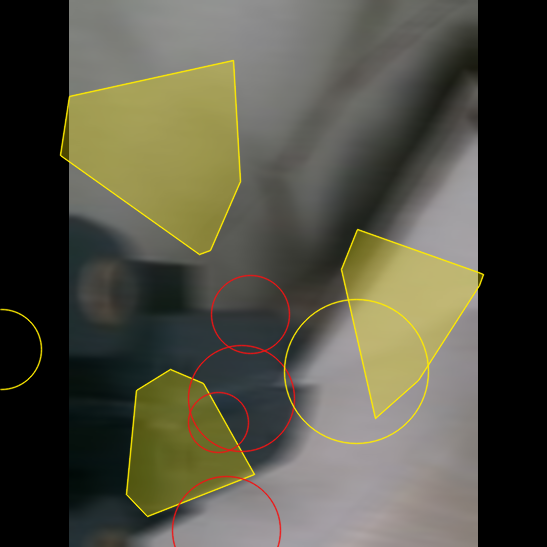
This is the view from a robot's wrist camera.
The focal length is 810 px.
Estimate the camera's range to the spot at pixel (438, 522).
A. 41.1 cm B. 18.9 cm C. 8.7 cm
B. 18.9 cm
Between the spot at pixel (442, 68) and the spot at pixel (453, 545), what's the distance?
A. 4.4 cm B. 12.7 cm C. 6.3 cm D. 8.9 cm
B. 12.7 cm
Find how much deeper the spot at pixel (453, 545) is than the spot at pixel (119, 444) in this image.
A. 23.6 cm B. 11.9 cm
B. 11.9 cm
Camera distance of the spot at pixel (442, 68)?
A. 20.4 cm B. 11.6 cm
B. 11.6 cm
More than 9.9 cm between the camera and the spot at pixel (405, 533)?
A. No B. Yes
B. Yes
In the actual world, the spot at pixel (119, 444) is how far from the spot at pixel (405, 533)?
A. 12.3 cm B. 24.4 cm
A. 12.3 cm
